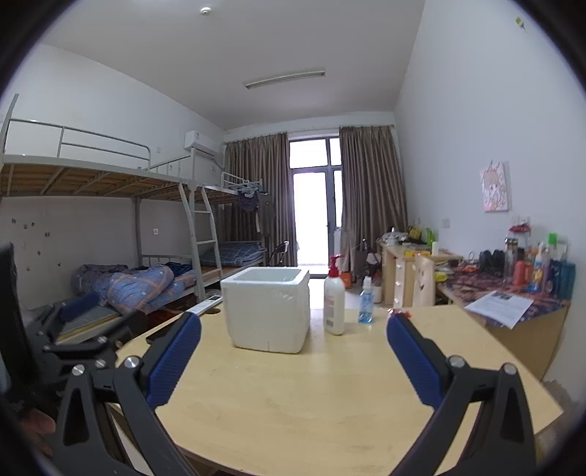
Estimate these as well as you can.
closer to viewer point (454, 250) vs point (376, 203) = point (454, 250)
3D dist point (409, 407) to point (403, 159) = 3.88 m
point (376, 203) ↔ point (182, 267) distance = 3.10 m
